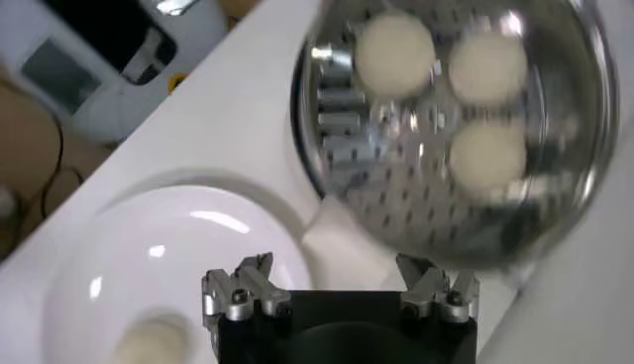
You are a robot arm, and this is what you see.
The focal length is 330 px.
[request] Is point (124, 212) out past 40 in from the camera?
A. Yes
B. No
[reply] B
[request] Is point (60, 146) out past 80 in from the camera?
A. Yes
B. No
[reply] B
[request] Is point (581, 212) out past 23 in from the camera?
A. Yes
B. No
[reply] B
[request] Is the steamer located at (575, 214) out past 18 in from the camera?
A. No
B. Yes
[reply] A
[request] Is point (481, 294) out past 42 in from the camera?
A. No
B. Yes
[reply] A
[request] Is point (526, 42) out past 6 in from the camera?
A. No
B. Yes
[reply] B
